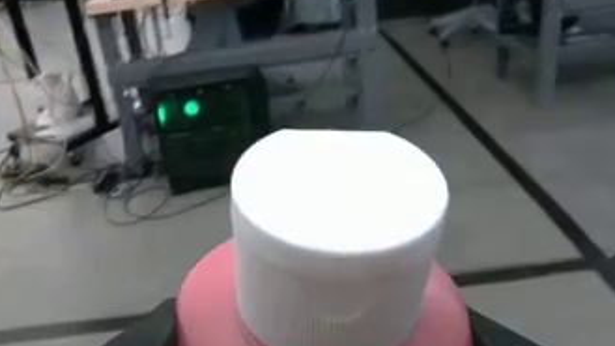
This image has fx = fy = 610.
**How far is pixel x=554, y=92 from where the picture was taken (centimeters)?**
346.8 cm

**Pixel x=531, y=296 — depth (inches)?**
74.5 in

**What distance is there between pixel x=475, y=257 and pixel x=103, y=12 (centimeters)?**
181.9 cm

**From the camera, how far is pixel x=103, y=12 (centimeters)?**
260.2 cm

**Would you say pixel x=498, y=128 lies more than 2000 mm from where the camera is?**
yes

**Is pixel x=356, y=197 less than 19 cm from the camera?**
yes

